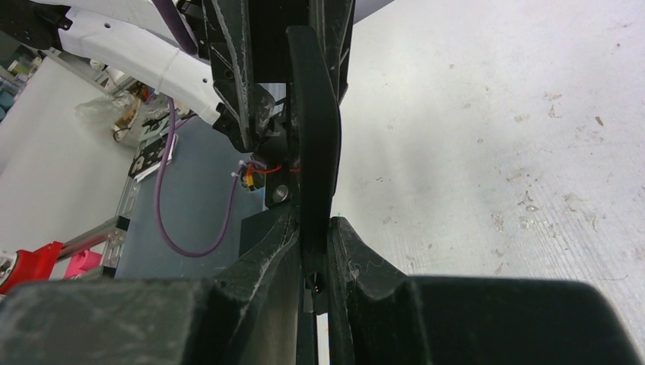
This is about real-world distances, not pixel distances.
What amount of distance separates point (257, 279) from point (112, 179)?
2.94 meters

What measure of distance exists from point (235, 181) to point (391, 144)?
0.977ft

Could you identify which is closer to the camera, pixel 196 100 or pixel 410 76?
pixel 196 100

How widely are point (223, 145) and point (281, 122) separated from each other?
0.579 ft

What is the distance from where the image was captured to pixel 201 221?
0.62 meters

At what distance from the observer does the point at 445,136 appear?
1.370 feet

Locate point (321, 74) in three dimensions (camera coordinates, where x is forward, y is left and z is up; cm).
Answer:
(10.4, 0.0, 3.4)

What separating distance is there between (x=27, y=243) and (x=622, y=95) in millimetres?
2774

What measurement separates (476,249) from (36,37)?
534mm

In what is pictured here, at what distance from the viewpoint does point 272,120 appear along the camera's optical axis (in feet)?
1.70

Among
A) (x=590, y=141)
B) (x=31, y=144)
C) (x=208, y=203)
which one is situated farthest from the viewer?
(x=31, y=144)

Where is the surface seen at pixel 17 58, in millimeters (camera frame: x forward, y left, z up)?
(2392, 2220, 902)

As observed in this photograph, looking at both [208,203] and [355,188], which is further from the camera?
[208,203]

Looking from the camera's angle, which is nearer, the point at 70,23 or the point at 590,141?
the point at 590,141

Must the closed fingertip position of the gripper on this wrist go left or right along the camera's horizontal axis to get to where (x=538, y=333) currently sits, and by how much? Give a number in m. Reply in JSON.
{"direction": "right", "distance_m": 0.023}

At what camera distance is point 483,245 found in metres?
0.33

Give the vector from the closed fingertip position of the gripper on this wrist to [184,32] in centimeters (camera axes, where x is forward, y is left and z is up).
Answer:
(15.1, 12.1, 15.5)

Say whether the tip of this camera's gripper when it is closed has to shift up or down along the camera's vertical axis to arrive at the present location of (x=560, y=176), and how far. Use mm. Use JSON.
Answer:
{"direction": "up", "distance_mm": 23}

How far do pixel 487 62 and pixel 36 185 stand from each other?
8.876 feet

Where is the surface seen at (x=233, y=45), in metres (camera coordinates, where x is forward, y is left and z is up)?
(0.148, 0.039, 0.062)

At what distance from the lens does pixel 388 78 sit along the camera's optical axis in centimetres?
52.4

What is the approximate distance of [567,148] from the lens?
13.06 inches

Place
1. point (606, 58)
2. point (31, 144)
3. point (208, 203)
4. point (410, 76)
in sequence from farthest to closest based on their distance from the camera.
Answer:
1. point (31, 144)
2. point (208, 203)
3. point (410, 76)
4. point (606, 58)

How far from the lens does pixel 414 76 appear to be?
1.625ft

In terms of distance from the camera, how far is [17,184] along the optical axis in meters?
2.07

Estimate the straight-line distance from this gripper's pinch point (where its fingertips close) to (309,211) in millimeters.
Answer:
32

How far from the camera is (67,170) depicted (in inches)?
91.15
